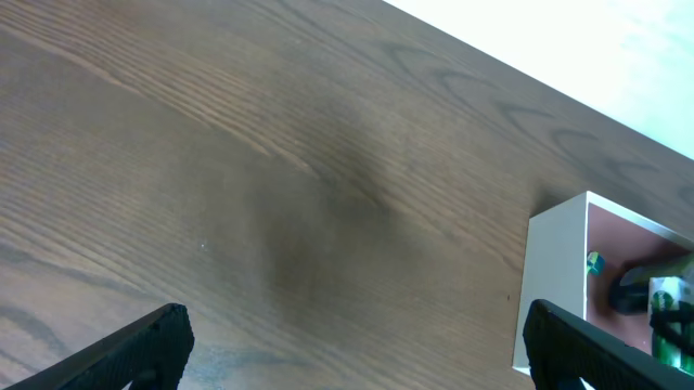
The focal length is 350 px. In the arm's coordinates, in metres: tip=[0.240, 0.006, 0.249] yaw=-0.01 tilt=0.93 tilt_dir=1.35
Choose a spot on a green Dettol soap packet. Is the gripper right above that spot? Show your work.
Green Dettol soap packet: pixel (668, 288)
Spot straight below the gripper: (269, 349)
Error right in the image ≈ 0.359 m
Error up in the image ≈ 0.056 m
Image right, in the arm's axes = (cos(yaw), sin(yaw)) = (cos(-0.01), sin(-0.01)) = (1.000, -0.010)
Image up, in the arm's axes = (-sin(yaw), cos(yaw)) = (0.010, 1.000)
Move = error right × image right + error up × image up = 0.359 × (1.000, -0.010) + 0.056 × (0.010, 1.000) = (0.360, 0.052) m
Target = tip + move = (0.240, 0.006) + (0.360, 0.052) = (0.600, 0.058) m
Distance to move = √(0.360² + 0.052²) = 0.364 m
Lined up (within 0.02 m)? 0.364 ≥ 0.02, so no
